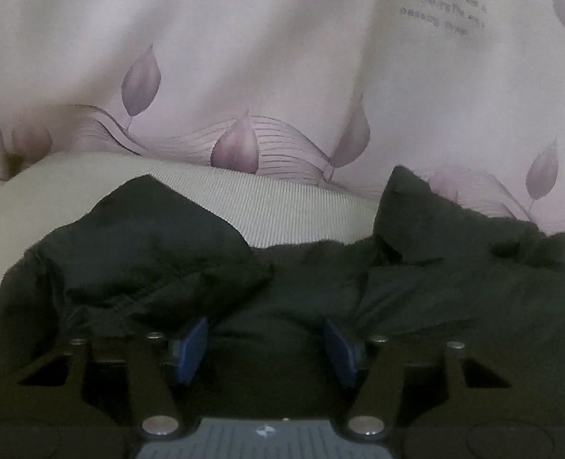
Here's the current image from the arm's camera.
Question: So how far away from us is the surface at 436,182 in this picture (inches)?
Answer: About 15.4 inches.

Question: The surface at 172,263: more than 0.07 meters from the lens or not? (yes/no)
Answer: Yes.

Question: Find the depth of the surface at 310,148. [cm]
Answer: About 38.6 centimeters.

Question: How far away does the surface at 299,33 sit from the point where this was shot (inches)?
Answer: About 12.6 inches.

